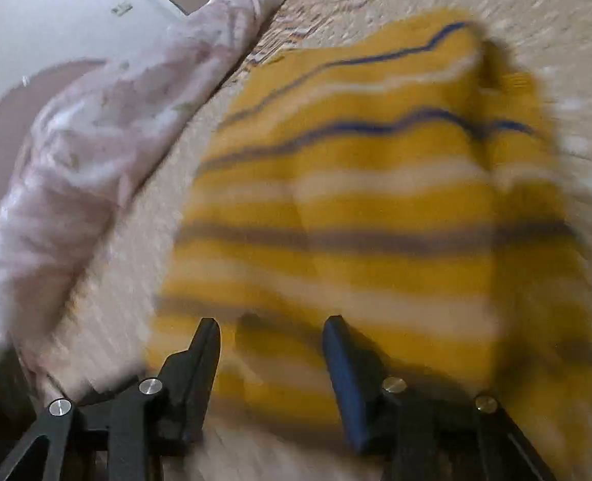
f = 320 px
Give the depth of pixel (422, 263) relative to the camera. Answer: 3.9 in
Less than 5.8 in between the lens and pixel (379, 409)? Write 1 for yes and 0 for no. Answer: 1
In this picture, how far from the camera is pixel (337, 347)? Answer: 3.6 in
